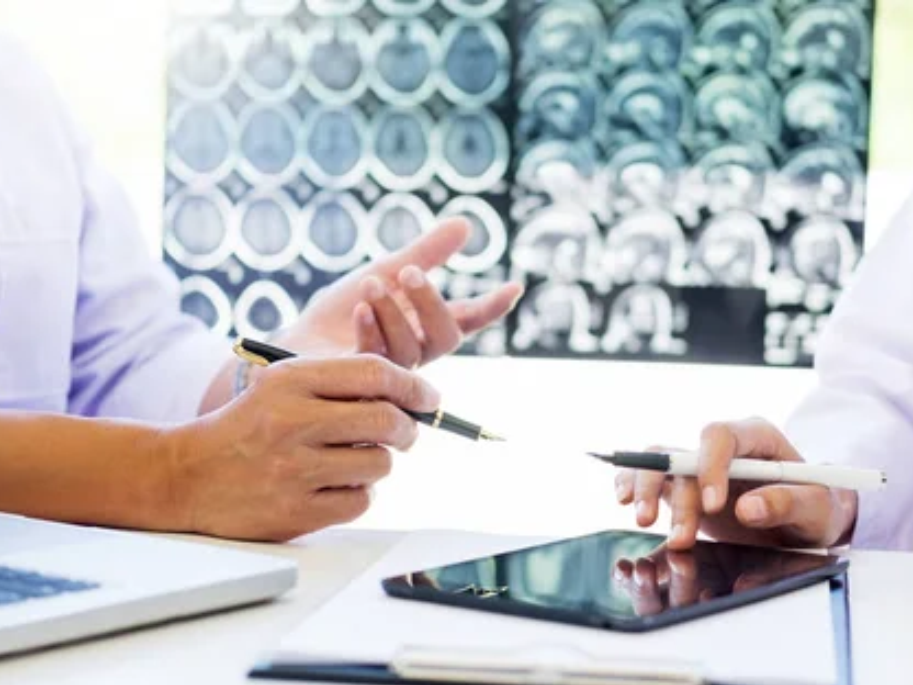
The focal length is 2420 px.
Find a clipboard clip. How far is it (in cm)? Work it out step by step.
Position in the image: (547, 670)
Edge pixels: (391, 661), (705, 681)
Size in the image = √((705 - 391)² + (681 - 661)²) = 315 px
True size ≈ 11.8 cm
Distance from the camera = focal length × true size / size in the image = 2420 × 11.8 / 315 = 90.7 cm
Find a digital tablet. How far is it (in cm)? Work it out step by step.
Position in the image: (615, 580)
Edge pixels: (382, 585), (843, 567)
Size in the image = √((843 - 382)² + (585 - 567)²) = 461 px
True size ≈ 20.1 cm
Distance from the camera = focal length × true size / size in the image = 2420 × 20.1 / 461 = 105.5 cm
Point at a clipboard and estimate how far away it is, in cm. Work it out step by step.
Position in the image: (593, 679)
Edge pixels: (251, 675), (852, 675)
Size in the image = 852 - 251 = 601 px
True size ≈ 22.6 cm
Distance from the camera = focal length × true size / size in the image = 2420 × 22.6 / 601 = 91.0 cm
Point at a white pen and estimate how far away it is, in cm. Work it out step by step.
Position in the image: (751, 470)
Edge pixels: (589, 453), (885, 481)
Size in the image = √((885 - 589)² + (481 - 453)²) = 297 px
True size ≈ 14.7 cm
Distance from the camera = focal length × true size / size in the image = 2420 × 14.7 / 297 = 119.8 cm
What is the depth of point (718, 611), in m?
1.009
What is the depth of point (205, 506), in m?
1.213
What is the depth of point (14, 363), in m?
1.558
